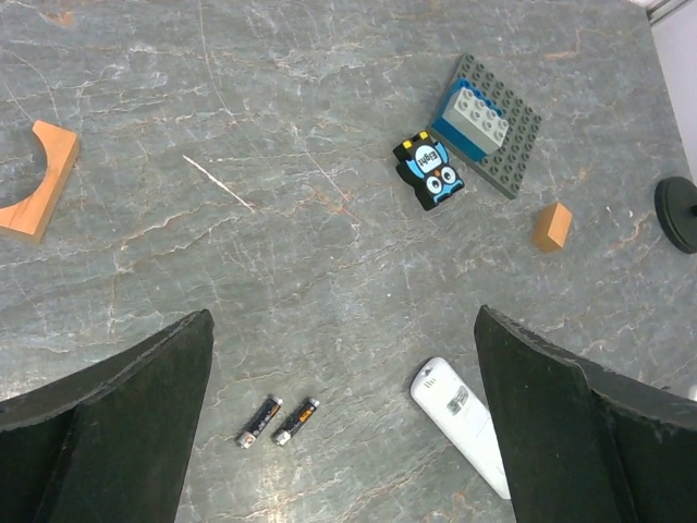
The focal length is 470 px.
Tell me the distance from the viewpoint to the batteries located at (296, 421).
34.9 centimetres
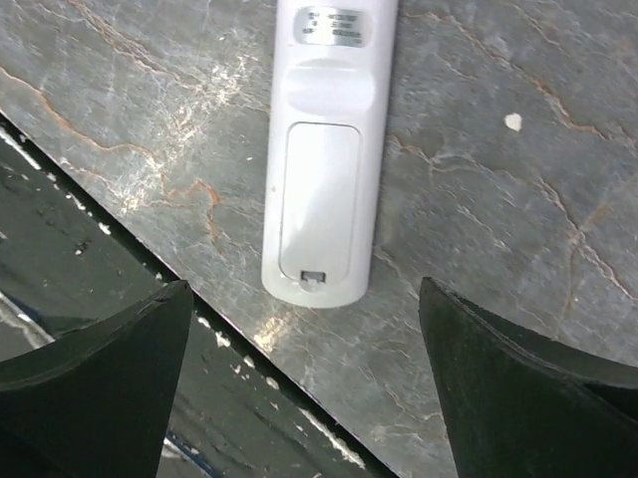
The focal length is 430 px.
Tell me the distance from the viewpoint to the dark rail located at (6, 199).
19.2 centimetres
